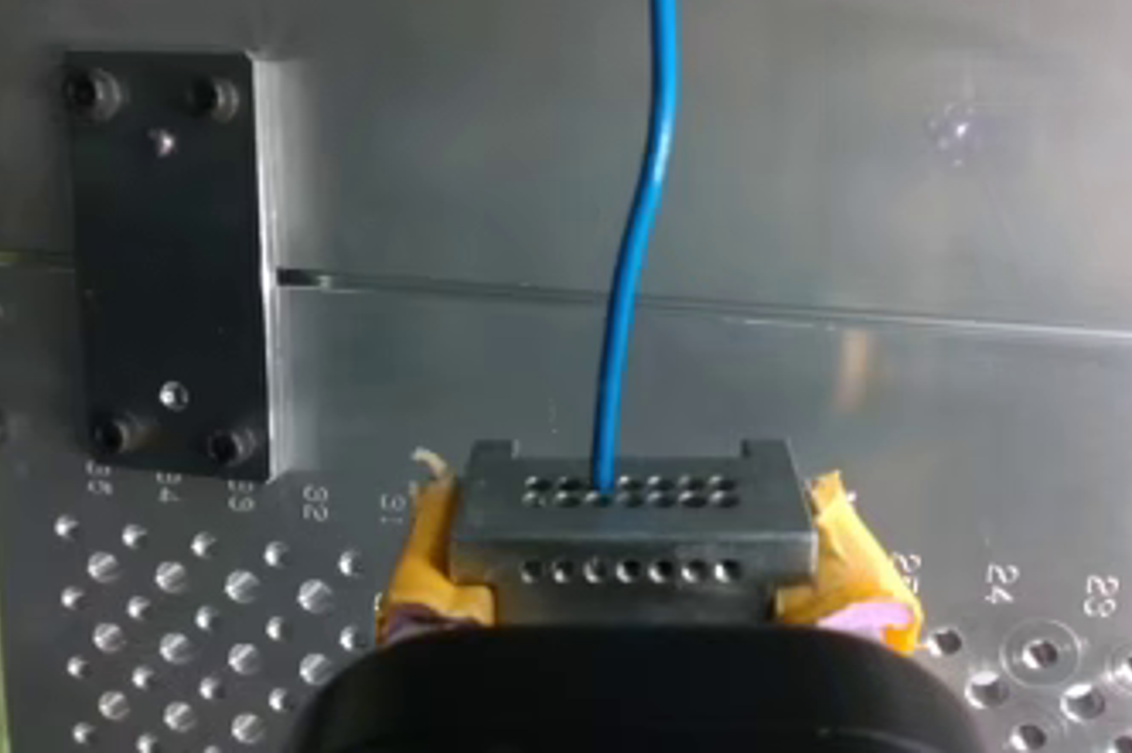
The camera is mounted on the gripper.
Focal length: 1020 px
Q: Which way should the black bracket slide to get farther from the centre of the photo, left or right?
A: left
Q: With x increasing rightward, is the step dx from the image centre to the black bracket positive?
A: no
